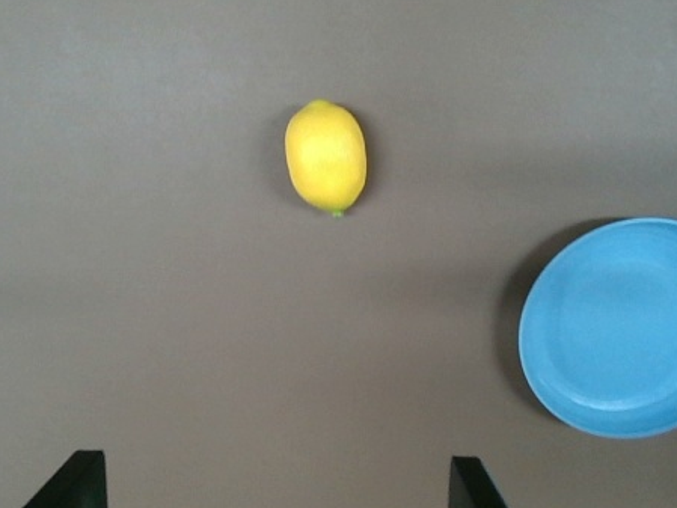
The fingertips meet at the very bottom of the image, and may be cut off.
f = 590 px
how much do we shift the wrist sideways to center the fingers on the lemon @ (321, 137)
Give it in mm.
Right 15 mm
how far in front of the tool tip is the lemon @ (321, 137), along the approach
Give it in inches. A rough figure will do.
Approximately 11 in
